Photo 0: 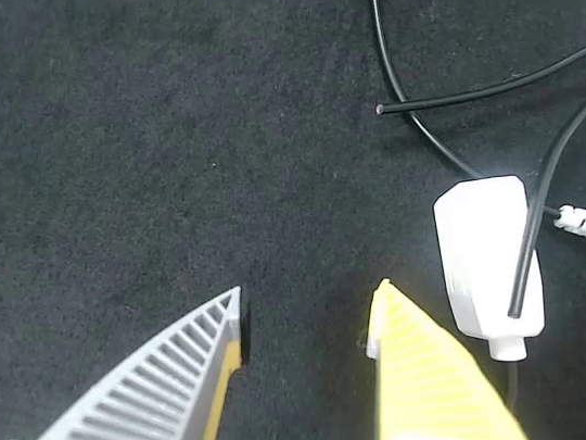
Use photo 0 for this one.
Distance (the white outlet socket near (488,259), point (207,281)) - 9 cm.
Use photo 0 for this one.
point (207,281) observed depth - 17 cm.
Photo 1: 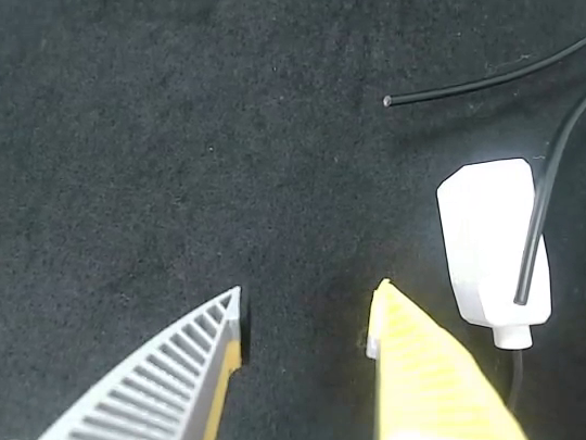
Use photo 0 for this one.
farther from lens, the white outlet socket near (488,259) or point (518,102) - Point (518,102).
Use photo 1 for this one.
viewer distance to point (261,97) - 18 cm.
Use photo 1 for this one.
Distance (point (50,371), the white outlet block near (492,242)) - 15 cm.
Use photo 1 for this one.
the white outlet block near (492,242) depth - 15 cm.
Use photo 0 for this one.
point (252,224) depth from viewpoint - 18 cm.
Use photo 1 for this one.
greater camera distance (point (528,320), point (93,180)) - Point (93,180).
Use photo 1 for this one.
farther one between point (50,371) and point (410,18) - Point (410,18).
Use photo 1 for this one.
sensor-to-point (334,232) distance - 17 cm.
